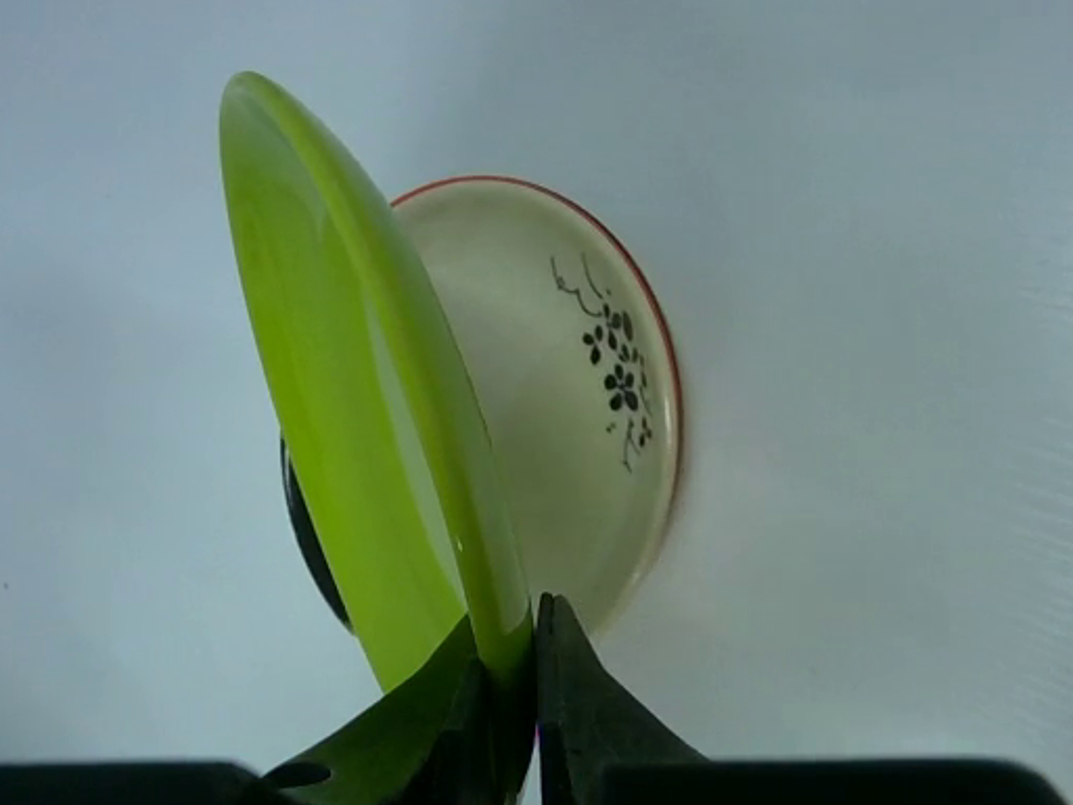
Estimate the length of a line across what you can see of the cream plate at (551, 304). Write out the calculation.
True size ≈ 12.8 cm
Edges: (498, 178), (641, 577)
Size in the image = √((641 - 498)² + (577 - 178)²) = 424 px
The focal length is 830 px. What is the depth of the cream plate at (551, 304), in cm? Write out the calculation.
Depth = focal length × true size / size in the image = 830 × 12.8 / 424 = 25.1 cm
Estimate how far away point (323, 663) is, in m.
0.320
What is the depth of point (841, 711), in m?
0.225
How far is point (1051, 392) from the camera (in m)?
0.196
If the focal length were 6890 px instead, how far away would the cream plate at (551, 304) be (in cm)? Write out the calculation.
Depth = focal length × true size / size in the image = 6890 × 12.8 / 424 = 208.0 cm
